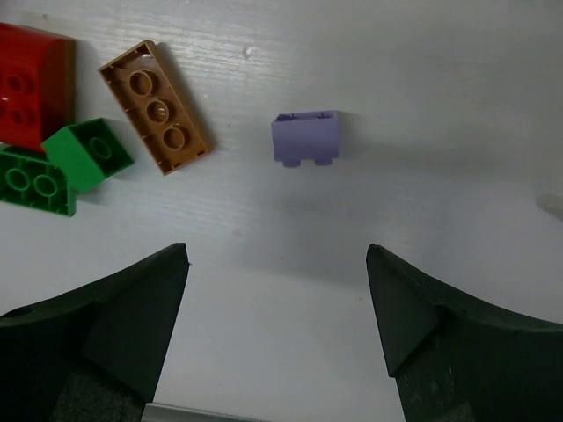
Input: Would a small rightward step of the gripper, as seen by the wrist camera, shrink its side-to-side gap to the green brick at <84, 149>?
Output: No
Input: If the arm picks up the green brick at <84, 149> and sets it down on the lavender-on-red lego at <308, 135>, is its sideways motion in the image leftward?
Output: No
